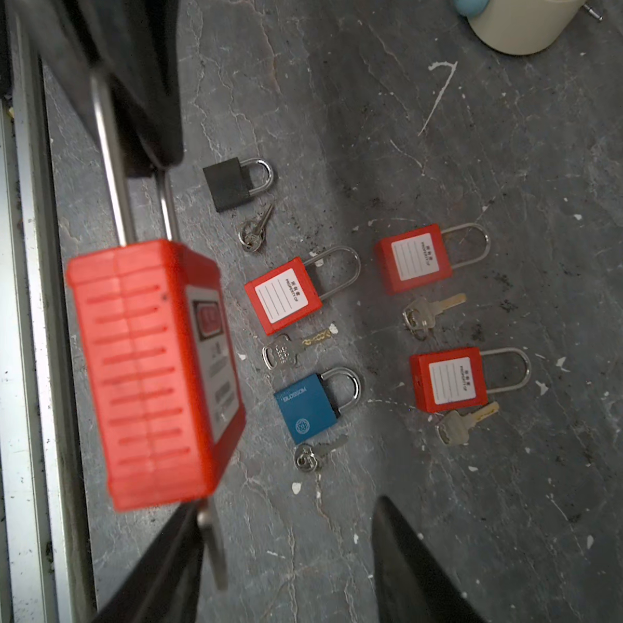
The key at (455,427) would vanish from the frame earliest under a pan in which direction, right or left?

left

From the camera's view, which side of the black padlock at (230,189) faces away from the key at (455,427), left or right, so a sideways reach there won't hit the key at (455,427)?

left

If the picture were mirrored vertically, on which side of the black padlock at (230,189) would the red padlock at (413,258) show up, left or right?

right

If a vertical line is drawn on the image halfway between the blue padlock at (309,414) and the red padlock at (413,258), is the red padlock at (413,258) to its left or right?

right

